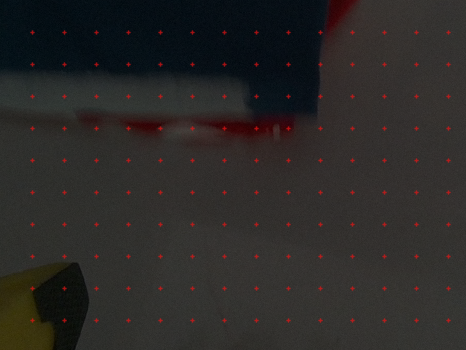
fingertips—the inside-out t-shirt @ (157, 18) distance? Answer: Something like 19.7 cm.
